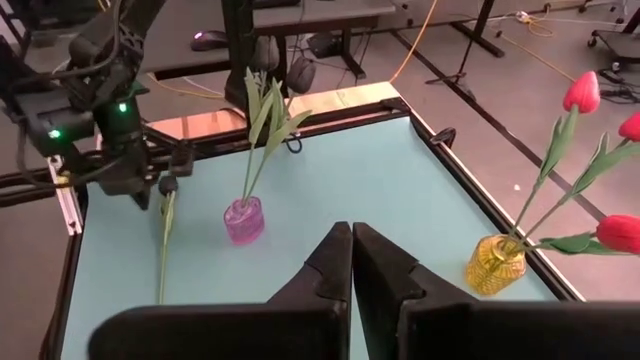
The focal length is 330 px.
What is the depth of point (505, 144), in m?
2.16
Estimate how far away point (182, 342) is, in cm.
3.6
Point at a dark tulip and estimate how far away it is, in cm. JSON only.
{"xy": [265, 61], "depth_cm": 61.3}
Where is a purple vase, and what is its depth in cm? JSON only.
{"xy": [243, 215], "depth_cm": 53.7}
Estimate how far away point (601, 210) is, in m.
1.80
